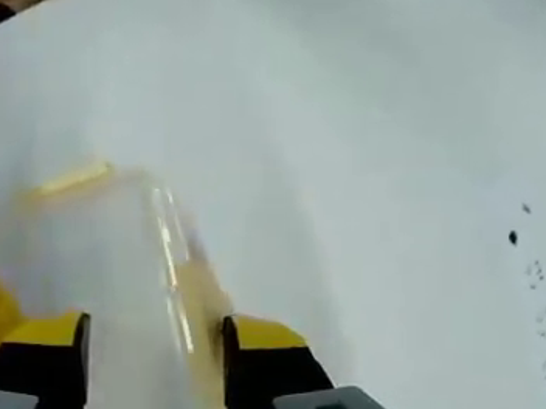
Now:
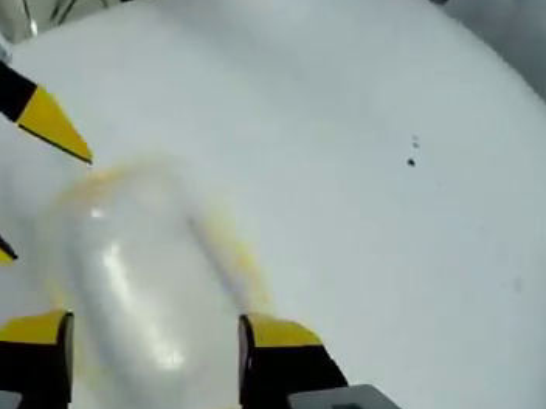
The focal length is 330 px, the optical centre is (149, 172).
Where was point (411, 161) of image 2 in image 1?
[510, 233]
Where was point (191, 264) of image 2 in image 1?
[164, 313]
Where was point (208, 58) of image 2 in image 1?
[278, 24]
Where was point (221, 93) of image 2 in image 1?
[282, 76]
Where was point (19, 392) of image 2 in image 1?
on the gripper
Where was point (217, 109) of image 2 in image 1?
[271, 98]
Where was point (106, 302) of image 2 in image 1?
hidden
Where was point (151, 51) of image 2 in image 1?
[208, 9]
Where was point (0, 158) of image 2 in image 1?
[11, 125]
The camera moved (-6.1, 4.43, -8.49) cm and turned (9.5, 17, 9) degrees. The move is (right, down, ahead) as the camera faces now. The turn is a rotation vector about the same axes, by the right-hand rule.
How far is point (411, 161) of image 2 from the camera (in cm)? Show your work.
In image 1: (510, 233)
Lens distortion: too large to triangulate
Estimated depth ≈ 27.7 cm
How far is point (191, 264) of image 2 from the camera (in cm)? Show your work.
In image 1: (164, 313)
Lens distortion: too large to triangulate
Estimated depth ≈ 25.2 cm
